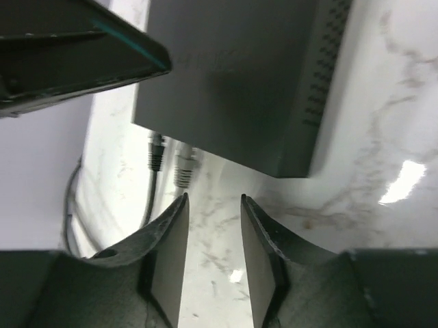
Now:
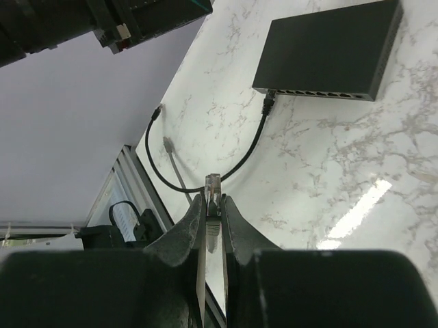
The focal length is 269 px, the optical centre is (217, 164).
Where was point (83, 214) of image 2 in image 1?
hidden
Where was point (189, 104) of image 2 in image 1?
[102, 163]
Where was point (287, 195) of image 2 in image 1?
out of view
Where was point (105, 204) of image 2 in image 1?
hidden
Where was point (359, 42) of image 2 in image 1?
[284, 20]
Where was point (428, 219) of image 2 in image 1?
out of view
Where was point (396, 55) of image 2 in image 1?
[387, 28]
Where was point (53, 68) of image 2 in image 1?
out of view
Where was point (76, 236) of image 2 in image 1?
out of view
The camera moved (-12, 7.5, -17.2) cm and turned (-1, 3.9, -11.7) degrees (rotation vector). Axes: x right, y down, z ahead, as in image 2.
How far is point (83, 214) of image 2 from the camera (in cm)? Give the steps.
In image 1: hidden, so can't triangulate
Depth by eye: about 76.2 cm
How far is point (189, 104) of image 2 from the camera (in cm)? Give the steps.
In image 1: (102, 163)
Lens distortion: small
Corrected for the turn = (102, 163) rotated by (1, -3.9, 11.7) degrees = (83, 132)
Disparity in x = 83 - 189 = -106 px
Pixels from centre = 83 - 217 = -134 px
Depth = (focal length * move right - pixels from centre * move ahead) / disparity = (269 * (-12) - (-134) * (-17.2)) / (-106) = (-3228 - 2304.8) / (-106) = -5532.8 / (-106) = 52.2 cm
